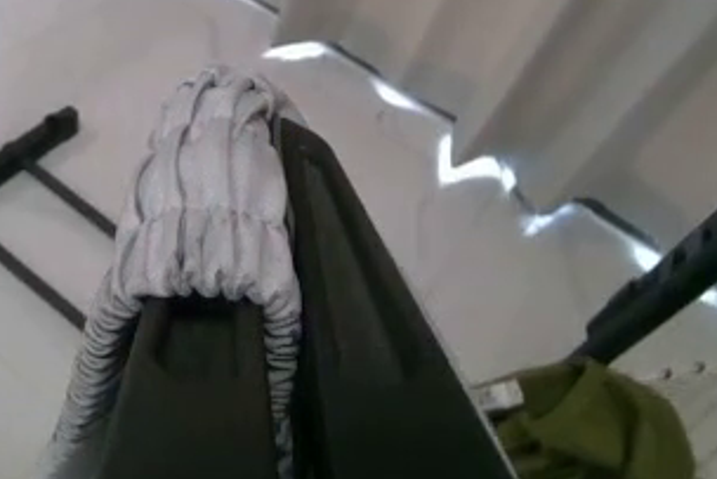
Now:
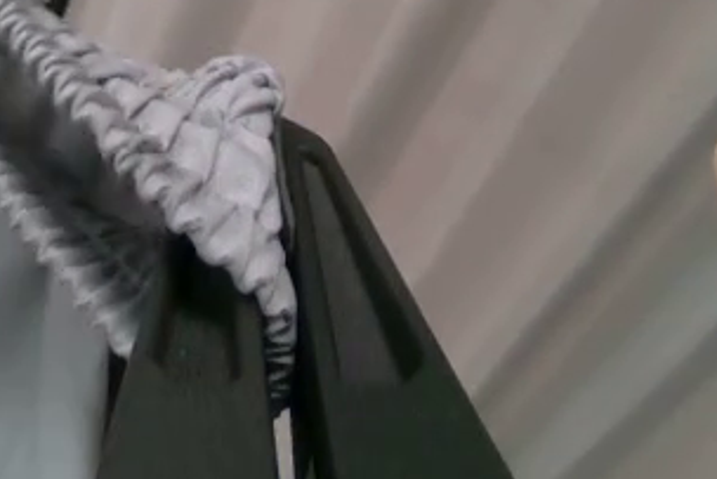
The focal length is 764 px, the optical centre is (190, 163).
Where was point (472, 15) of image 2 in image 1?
out of view
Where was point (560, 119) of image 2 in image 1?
out of view
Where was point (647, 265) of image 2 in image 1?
out of view
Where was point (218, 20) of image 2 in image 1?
out of view
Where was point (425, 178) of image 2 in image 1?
out of view
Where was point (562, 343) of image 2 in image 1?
out of view
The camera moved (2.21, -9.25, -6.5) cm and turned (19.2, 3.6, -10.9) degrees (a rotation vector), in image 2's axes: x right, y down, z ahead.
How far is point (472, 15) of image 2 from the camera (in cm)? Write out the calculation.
In image 1: out of view, so can't triangulate
Depth ≈ 118.9 cm
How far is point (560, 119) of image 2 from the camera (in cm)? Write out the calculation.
In image 1: out of view, so can't triangulate
Depth ≈ 113.3 cm
